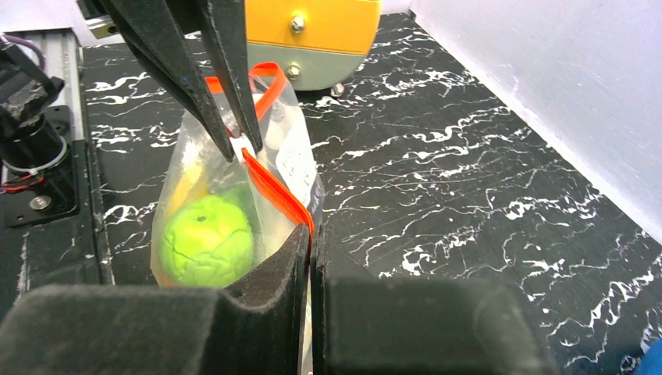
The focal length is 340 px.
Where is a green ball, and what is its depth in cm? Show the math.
Position in the image: (205, 253)
Opposite edges: (161, 241), (252, 241)
Apparent size = 252 − 161 = 91 px
Physical size ≈ 6.3 cm
Depth = focal length × physical size ÷ apparent size = 340 × 6.3 ÷ 91 = 23.5 cm
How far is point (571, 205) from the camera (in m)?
0.524
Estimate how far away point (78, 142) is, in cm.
45.6
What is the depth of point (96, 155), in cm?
45.1
